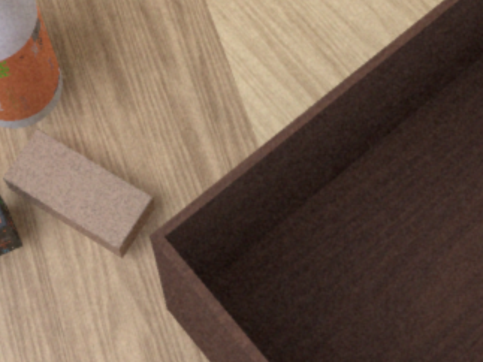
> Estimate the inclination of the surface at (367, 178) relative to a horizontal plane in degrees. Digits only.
0
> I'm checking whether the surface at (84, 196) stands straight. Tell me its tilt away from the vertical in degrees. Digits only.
90
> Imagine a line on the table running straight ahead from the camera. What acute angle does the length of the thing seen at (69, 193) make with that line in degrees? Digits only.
64
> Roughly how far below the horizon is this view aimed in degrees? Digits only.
73
